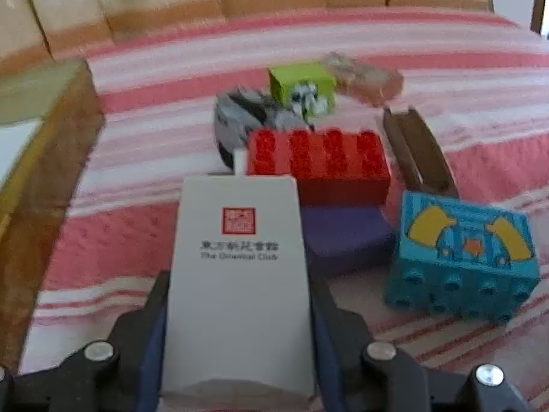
**Question:** Which direction, right or left as seen in the image, should the purple block at [346, 239] be nudged to get it farther from the blue brick at [463, 259]?
[A] right
[B] left
**Answer:** B

**Question:** Turning the picture 90 degrees anticlockwise into portrait, which half would hold the blue brick at [463, 259], the top or bottom?
[A] top
[B] bottom
**Answer:** A

